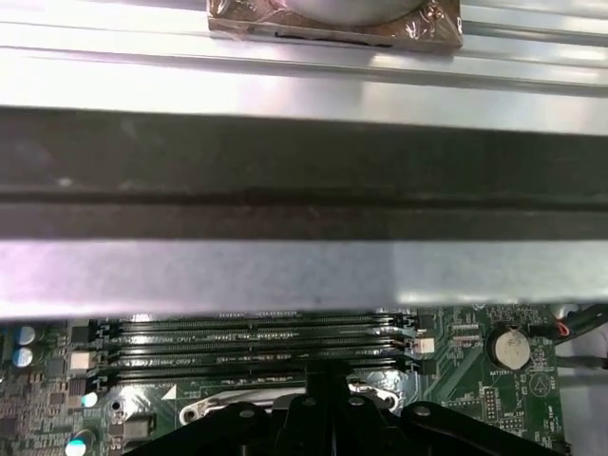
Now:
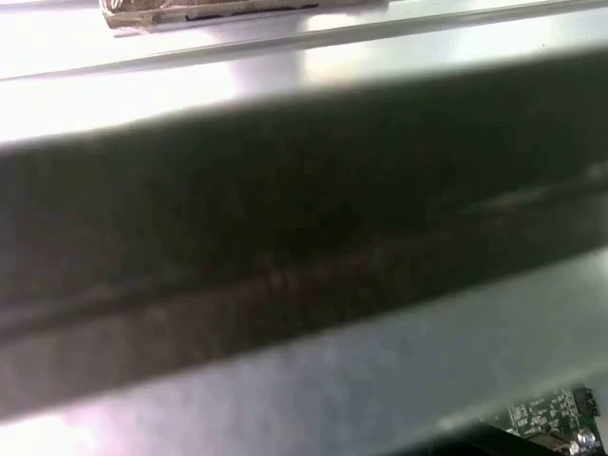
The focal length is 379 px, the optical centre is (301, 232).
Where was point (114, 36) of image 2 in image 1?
[210, 36]
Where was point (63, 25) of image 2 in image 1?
[170, 19]
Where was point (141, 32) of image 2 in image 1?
[233, 38]
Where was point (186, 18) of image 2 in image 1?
[275, 34]
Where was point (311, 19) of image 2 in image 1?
[382, 57]
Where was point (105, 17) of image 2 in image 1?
[208, 20]
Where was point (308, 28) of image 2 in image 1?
[378, 64]
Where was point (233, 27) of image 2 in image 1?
[312, 49]
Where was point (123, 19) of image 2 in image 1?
[223, 24]
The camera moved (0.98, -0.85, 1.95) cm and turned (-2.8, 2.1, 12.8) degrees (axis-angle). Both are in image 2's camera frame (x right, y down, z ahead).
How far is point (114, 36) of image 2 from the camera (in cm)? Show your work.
Same point in image 1: (210, 36)
Lens distortion: small
Corrected for the turn = (210, 36) rotated by (2.8, -2.1, -12.8) degrees = (148, 37)
Disparity in x = 148 - 114 = 34 px
Pixels from centre = 148 - 301 = -153 px
Depth = (focal length * move right - pixels from centre * move ahead) / disparity = (379 * 0.98 - (-153) * 1.95) / 34 = (371.42 - (-298.35)) / 34 = 669.77 / 34 = 19.7 cm
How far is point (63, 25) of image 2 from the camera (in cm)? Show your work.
Same point in image 1: (170, 19)
Lens distortion: small
Corrected for the turn = (170, 19) rotated by (2.8, -2.1, -12.8) degrees = (102, 28)
Disparity in x = 102 - 63 = 39 px
Pixels from centre = 102 - 301 = -199 px
Depth = (focal length * move right - pixels from centre * move ahead) / disparity = (379 * 0.98 - (-199) * 1.95) / 39 = (371.42 - (-388.05)) / 39 = 759.47 / 39 = 19.5 cm
